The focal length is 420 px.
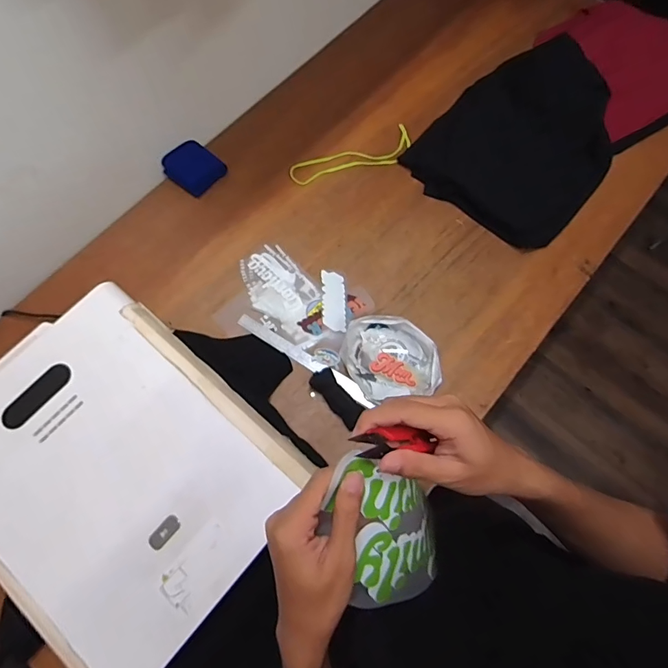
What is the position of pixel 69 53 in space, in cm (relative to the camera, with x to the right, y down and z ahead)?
(-48.2, -51.1, 77.5)

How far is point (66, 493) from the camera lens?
622 mm

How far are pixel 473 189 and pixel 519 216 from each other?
0.12m

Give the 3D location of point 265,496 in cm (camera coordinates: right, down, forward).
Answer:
(-10.0, 23.8, 62.2)

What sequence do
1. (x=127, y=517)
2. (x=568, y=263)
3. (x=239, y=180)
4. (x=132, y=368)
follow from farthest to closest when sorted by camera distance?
(x=239, y=180)
(x=568, y=263)
(x=132, y=368)
(x=127, y=517)

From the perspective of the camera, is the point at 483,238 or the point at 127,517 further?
the point at 483,238

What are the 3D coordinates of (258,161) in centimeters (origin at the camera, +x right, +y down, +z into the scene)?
(-18.6, -42.8, 105.1)

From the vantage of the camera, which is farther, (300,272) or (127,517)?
(300,272)

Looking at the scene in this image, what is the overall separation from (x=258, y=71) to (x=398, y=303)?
29.49 inches

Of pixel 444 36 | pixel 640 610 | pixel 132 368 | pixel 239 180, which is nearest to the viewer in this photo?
pixel 640 610

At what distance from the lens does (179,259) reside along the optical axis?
0.95 meters

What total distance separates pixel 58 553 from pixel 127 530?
3.69 inches

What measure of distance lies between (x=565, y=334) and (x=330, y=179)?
3.935 feet

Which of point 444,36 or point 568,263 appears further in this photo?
point 444,36

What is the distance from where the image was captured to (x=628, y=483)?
1516 mm

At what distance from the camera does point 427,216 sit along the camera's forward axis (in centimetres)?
98.2

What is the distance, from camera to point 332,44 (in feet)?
4.22

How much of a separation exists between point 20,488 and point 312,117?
1.00 metres

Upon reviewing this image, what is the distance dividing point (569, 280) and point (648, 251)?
1225mm

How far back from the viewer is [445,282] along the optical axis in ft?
3.04

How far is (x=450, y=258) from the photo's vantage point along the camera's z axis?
943 mm

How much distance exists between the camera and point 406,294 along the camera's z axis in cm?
91.3

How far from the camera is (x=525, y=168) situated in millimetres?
993
